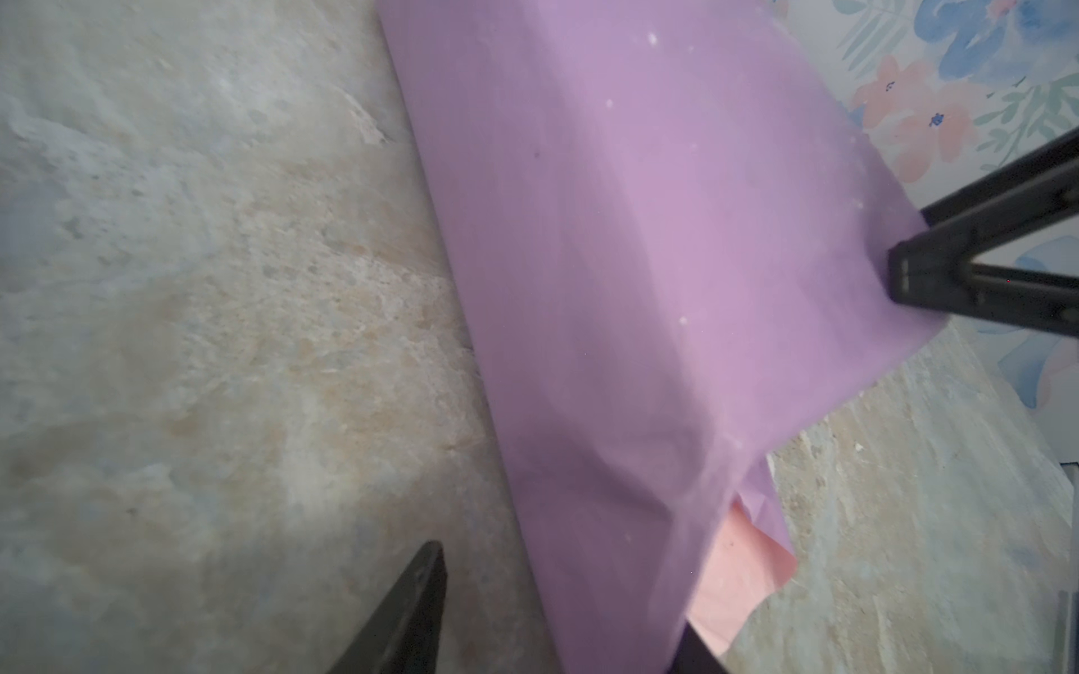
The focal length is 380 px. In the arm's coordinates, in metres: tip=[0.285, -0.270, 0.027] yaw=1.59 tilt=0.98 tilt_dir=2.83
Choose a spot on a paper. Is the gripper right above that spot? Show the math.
Paper: pixel (672, 226)
Going straight down, the gripper lands at: (501, 561)
Error right in the image ≈ 0.000 m
Error up in the image ≈ 0.052 m
Image right, in the arm's axes = (cos(yaw), sin(yaw)) = (cos(1.59), sin(1.59)) = (-0.019, 1.000)
Image up, in the arm's axes = (-sin(yaw), cos(yaw)) = (-1.000, -0.019)
Move = error right × image right + error up × image up = 0.000 × (-0.019, 1.000) + 0.052 × (-1.000, -0.019) = (-0.052, -0.001) m
New position = tip + move = (0.285, -0.270) + (-0.052, -0.001) = (0.233, -0.271) m
Length of the move = √((-0.052)² + (-0.001)²) = 0.052 m
Lined up (within 0.02 m)? 0.052 ≥ 0.02, so no
